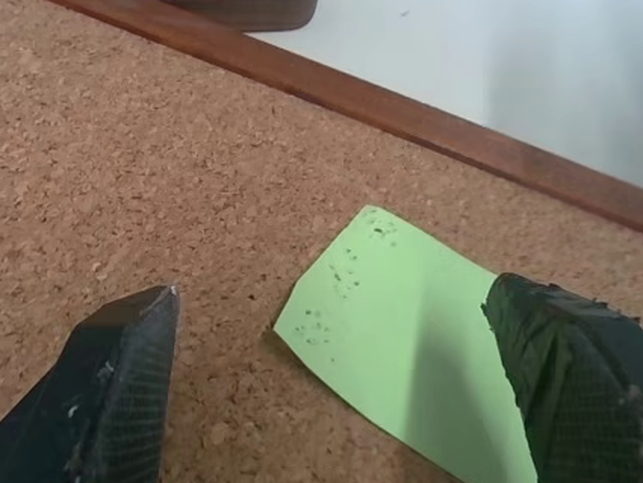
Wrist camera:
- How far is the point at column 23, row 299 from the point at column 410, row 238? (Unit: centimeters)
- About 8.5 cm, straight-line.
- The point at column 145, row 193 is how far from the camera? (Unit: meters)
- About 0.130 m.
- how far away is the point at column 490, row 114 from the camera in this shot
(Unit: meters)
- I'd say 0.214 m.
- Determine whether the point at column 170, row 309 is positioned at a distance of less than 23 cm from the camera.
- yes
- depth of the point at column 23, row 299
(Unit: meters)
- About 0.105 m from the camera.
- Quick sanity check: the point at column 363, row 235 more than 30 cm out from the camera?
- no
